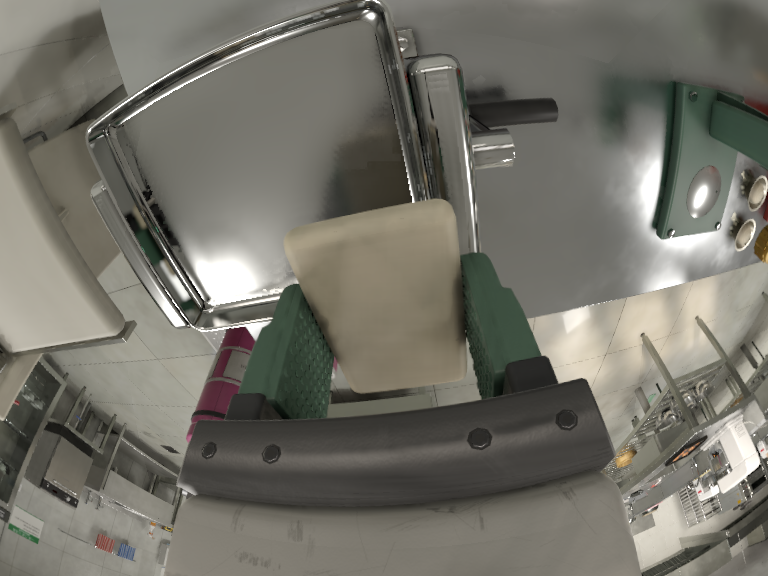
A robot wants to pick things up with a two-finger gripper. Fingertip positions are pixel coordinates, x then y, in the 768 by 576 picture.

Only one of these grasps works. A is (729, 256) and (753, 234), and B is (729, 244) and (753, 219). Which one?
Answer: B

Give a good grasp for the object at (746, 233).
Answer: [[730, 250], [751, 213]]

